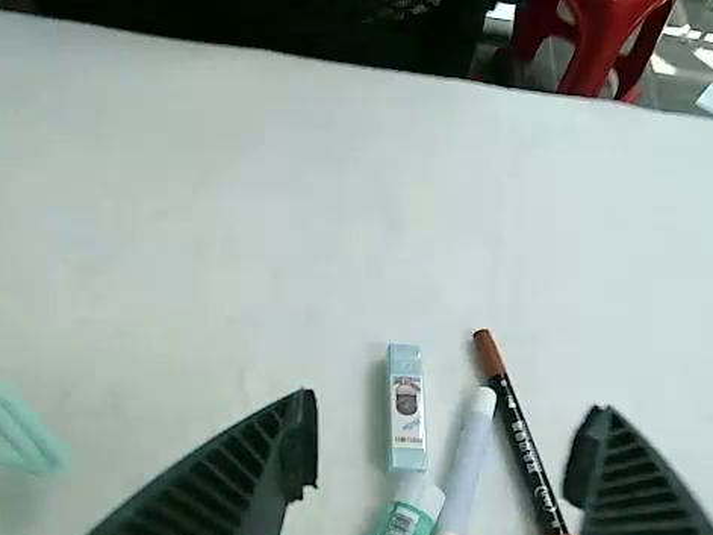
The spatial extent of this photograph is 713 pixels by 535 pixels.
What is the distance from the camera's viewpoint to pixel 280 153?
16.10 inches

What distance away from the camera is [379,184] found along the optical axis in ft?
1.34

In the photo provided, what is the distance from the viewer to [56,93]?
1.335 feet

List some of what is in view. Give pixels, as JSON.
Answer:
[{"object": "brown pen", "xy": [521, 453]}, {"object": "small teal box", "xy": [406, 426]}, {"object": "white pen", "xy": [463, 476]}]

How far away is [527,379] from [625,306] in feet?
0.27

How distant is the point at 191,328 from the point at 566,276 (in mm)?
214

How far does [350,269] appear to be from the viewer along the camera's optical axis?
1.215 feet

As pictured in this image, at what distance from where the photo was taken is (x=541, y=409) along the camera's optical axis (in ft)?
1.14

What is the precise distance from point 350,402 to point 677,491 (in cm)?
23.7

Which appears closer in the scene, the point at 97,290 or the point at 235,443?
the point at 235,443

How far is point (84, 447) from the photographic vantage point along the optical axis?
0.30 metres

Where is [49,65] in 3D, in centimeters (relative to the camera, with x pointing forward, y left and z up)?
(41.8, 18.5, 12.1)

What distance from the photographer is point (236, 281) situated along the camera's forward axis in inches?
13.98

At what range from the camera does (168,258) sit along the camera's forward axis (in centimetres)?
35.6

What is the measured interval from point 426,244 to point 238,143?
126mm

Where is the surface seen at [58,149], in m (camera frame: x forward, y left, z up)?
(0.384, 0.166, 0.065)

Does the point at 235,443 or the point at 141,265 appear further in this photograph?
the point at 141,265

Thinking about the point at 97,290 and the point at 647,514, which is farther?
the point at 97,290
